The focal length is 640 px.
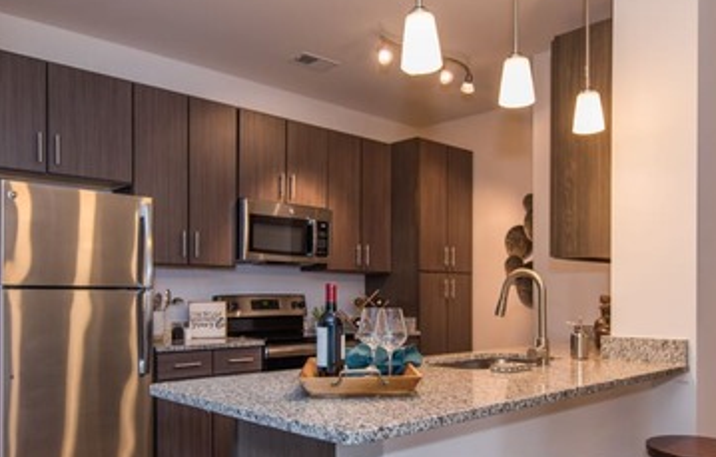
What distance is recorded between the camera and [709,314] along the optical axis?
8.40 feet

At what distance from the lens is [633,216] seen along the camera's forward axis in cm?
271

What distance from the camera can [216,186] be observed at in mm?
4332

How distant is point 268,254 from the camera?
4.47m

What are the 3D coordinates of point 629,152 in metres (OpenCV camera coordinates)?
(1.19, -0.33, 2.76)

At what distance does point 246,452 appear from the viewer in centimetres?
206

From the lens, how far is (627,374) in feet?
7.15

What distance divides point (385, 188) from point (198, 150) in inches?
63.3

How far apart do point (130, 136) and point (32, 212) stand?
967 millimetres

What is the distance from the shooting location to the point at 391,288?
5232 millimetres

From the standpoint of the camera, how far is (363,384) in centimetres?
172

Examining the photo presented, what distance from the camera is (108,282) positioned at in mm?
3344

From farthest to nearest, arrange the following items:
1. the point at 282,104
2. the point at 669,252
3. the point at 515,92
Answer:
the point at 282,104
the point at 669,252
the point at 515,92

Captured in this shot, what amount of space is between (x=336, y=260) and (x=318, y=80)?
4.30 feet

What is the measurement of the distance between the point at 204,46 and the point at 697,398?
3.46 metres

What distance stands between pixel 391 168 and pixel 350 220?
62cm

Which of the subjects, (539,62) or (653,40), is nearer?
(653,40)

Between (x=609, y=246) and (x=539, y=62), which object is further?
(x=539, y=62)

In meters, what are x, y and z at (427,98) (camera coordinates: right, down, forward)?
(0.56, -1.00, 5.13)

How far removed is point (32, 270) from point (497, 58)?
9.84 ft

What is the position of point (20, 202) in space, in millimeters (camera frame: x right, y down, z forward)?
(-1532, -106, 3110)

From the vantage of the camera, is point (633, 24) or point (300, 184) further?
point (300, 184)

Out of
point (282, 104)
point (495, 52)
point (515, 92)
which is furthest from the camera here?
point (282, 104)
